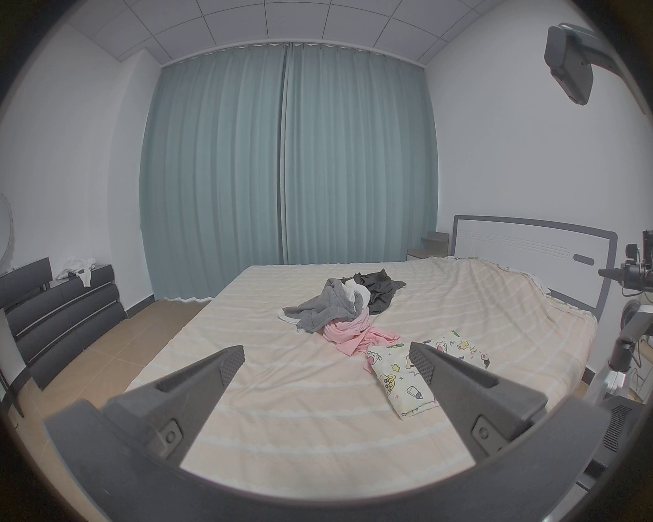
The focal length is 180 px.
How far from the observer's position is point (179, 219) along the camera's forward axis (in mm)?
1434

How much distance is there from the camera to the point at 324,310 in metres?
0.518

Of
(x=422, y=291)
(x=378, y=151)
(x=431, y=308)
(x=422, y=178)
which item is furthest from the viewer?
(x=422, y=178)

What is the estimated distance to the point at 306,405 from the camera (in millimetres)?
301

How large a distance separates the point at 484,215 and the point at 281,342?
181.4 centimetres

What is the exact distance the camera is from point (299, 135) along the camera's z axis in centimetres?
142.2

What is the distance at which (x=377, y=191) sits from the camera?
165.1 centimetres

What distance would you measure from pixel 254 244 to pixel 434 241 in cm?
188.4

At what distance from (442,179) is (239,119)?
2219 millimetres

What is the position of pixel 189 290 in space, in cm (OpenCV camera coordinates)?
(-145.7, 31.5, 159.2)

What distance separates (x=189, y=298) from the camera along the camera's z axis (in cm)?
161.2

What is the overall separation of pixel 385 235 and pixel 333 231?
1.832 feet

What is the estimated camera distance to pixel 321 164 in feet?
4.969

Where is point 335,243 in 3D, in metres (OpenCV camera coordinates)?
(0.095, -0.171, 1.699)

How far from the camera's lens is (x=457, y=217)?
1.519 m

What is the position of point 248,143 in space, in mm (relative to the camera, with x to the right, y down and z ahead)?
(-711, -1091, 1364)

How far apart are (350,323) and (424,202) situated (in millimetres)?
1899

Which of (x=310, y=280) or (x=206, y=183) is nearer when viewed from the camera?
(x=310, y=280)

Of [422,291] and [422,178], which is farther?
[422,178]

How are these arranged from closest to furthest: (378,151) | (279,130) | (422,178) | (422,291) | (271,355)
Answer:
(271,355)
(422,291)
(279,130)
(378,151)
(422,178)

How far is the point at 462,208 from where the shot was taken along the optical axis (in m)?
1.449

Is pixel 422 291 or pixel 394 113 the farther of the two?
pixel 394 113

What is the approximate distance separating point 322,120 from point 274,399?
6.519ft
